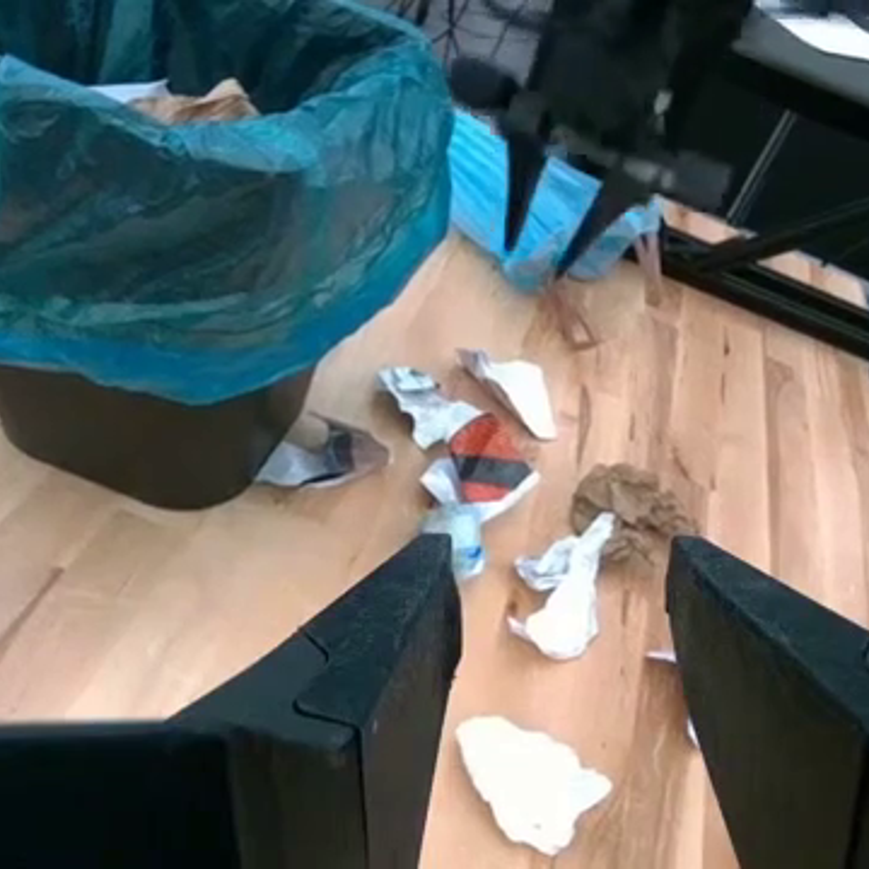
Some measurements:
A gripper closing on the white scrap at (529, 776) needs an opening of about 0.045 meters.
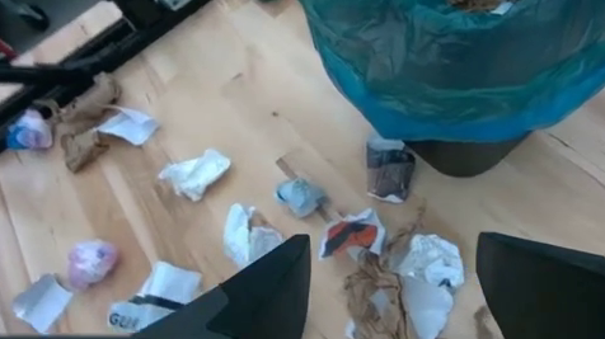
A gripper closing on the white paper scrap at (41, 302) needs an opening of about 0.044 meters.
